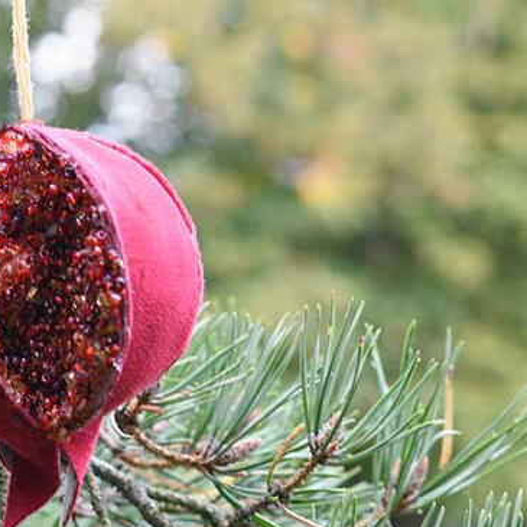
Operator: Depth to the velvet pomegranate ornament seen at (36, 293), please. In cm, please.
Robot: It's about 40.9 centimetres away.
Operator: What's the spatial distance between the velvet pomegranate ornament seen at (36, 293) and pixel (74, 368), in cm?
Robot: Looks like 2.7 centimetres.
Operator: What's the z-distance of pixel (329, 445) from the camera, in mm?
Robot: 446 millimetres or so.
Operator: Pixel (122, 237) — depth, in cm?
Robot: Around 37.7 centimetres.
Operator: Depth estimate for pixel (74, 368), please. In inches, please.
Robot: The depth is 15.5 inches.
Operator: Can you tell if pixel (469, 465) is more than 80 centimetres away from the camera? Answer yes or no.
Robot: no
